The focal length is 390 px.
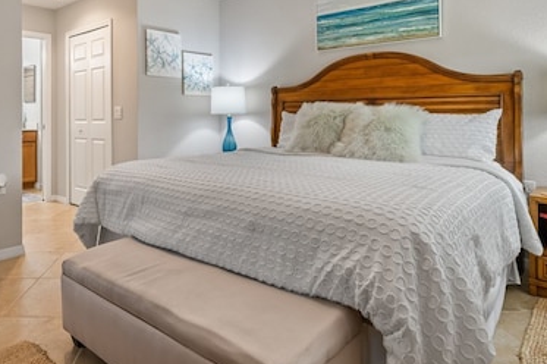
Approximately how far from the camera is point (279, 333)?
1.20m

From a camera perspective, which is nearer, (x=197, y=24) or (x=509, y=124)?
(x=509, y=124)

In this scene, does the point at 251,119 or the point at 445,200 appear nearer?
the point at 445,200

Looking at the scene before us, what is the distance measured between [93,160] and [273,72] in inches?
89.0

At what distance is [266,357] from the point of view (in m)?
1.10

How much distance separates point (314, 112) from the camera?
3268 millimetres

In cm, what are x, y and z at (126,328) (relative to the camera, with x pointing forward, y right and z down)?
(143, -54, 53)

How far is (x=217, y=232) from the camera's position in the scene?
5.49 ft

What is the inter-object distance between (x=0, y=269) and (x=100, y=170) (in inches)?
67.1

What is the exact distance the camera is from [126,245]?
1878 mm

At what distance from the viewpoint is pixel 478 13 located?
3108 millimetres

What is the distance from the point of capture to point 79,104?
4.28 meters

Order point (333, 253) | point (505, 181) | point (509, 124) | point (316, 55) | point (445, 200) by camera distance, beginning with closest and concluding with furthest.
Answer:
point (333, 253) → point (445, 200) → point (505, 181) → point (509, 124) → point (316, 55)

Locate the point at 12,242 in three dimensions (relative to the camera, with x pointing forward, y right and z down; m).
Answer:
(2.82, -2.03, 0.48)

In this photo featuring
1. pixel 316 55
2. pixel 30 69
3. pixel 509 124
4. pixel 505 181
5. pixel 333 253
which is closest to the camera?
pixel 333 253

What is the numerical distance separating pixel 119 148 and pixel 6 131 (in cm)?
128

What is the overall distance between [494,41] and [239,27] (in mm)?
2457

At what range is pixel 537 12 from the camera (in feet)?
9.54

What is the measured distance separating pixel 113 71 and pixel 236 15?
61.7 inches

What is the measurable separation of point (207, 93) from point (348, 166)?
2523mm

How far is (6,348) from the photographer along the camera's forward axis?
175 centimetres

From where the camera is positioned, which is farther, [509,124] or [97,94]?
[97,94]

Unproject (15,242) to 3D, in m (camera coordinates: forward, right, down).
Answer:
(2.84, -2.02, 0.48)
